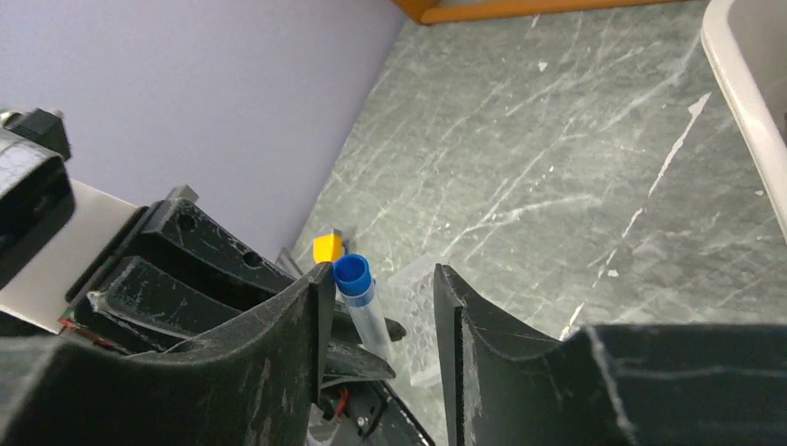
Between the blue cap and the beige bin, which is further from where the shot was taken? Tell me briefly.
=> I think the beige bin.
